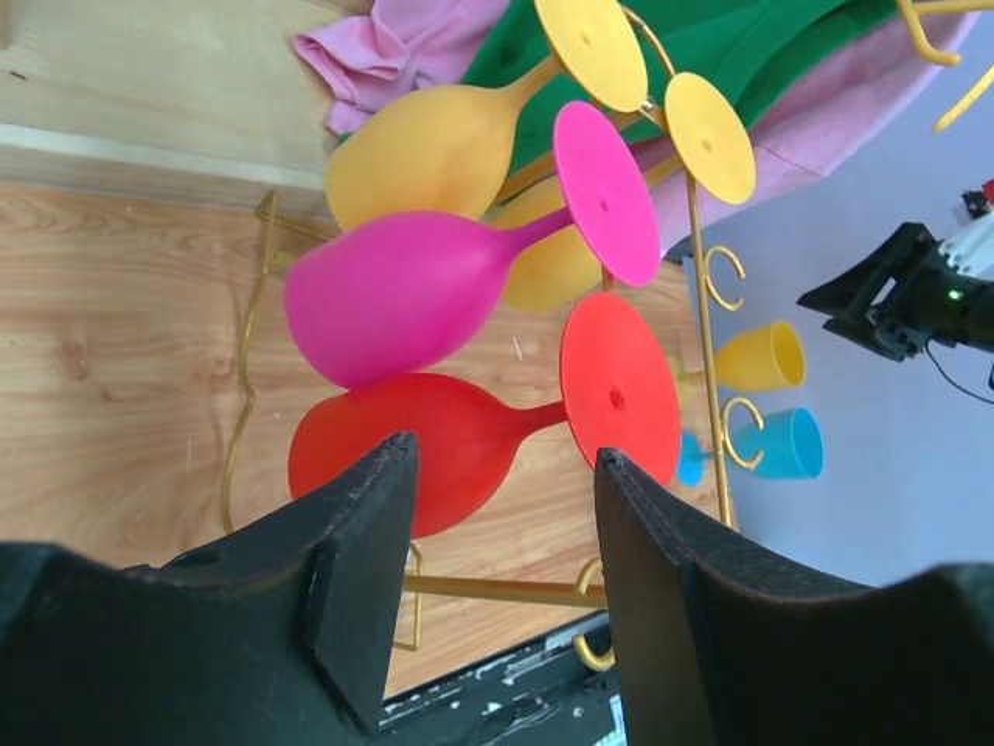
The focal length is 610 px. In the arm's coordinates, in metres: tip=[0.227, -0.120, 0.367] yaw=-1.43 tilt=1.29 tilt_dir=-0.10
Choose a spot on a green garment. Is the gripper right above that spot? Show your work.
Green garment: pixel (750, 47)
Going straight down, the gripper lands at: (175, 532)
Gap right in the image ≈ 0.210 m
Gap up in the image ≈ 0.299 m
Image right, in the arm's axes = (cos(yaw), sin(yaw)) = (cos(-1.43), sin(-1.43)) = (0.140, -0.990)
Image up, in the arm's axes = (-sin(yaw), cos(yaw)) = (0.990, 0.140)
Move = gap right · image right + gap up · image up = 0.210 · (0.140, -0.990) + 0.299 · (0.990, 0.140) = (0.325, -0.166) m
Goal = tip + move = (0.227, -0.120) + (0.325, -0.166) = (0.552, -0.286) m
Distance to move = √(0.325² + (-0.166)²) = 0.365 m
Lined up (within 0.02 m)? 0.365 ≥ 0.02, so no
